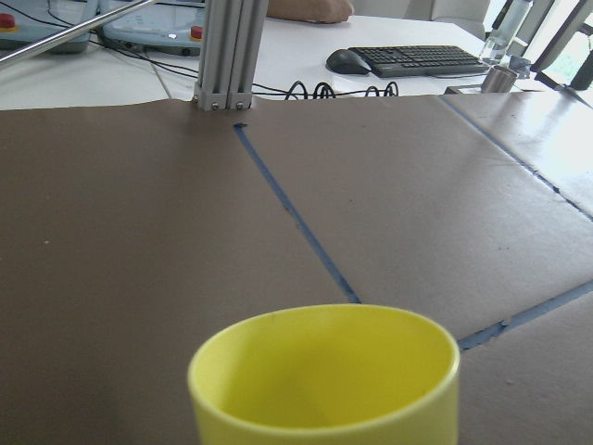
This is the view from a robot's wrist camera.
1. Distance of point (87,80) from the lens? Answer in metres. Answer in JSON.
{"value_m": 0.683}
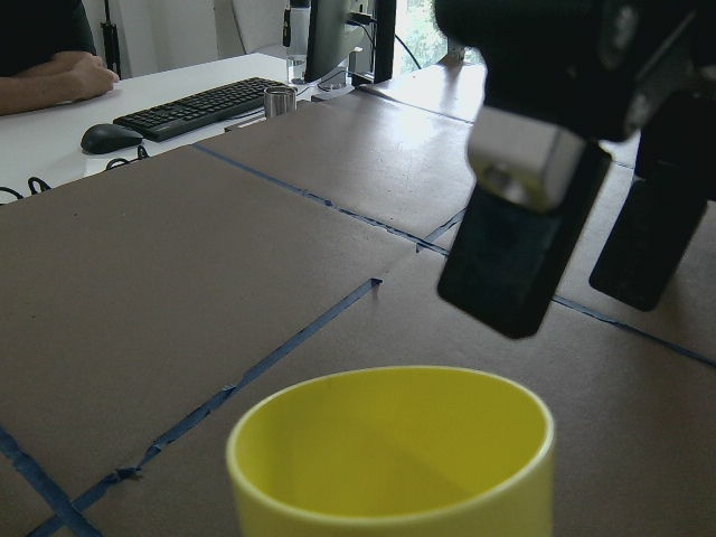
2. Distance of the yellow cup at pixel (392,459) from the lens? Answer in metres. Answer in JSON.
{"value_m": 0.164}
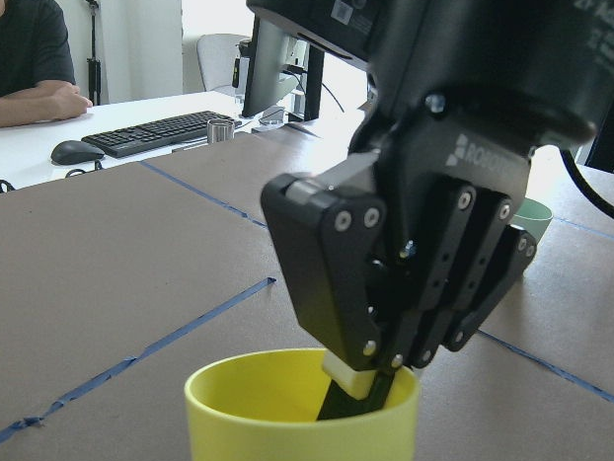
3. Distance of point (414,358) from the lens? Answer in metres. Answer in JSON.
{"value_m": 0.179}
